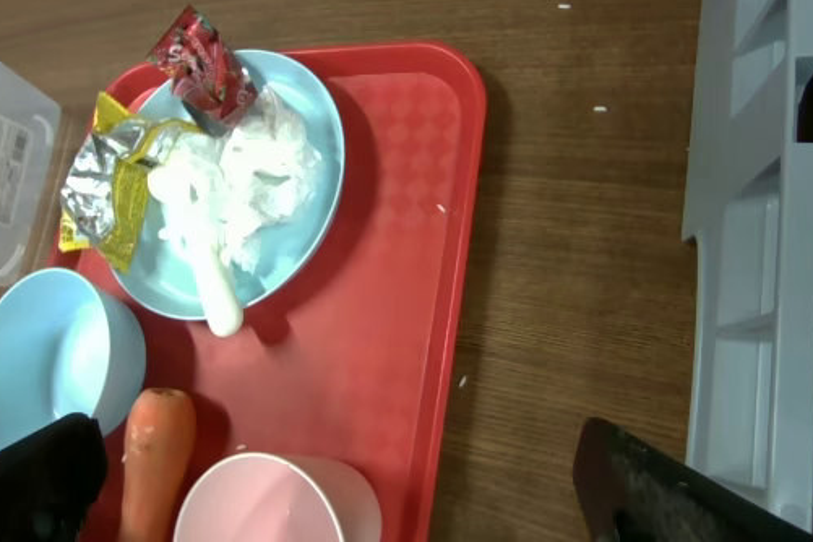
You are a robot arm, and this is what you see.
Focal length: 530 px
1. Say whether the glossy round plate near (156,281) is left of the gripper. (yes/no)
Yes
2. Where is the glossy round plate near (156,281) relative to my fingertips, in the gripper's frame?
4.8 inches left, 3.8 inches down, 9.4 inches forward
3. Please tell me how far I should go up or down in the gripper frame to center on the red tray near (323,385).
4.8 inches down
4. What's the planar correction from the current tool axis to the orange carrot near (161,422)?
3.8 inches left, 5.3 inches down
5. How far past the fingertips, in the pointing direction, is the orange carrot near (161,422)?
5.9 inches
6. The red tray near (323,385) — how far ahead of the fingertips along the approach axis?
6.5 inches
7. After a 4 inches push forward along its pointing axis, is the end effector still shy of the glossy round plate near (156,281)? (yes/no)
Yes
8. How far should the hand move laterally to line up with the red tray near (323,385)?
0.3 inches left
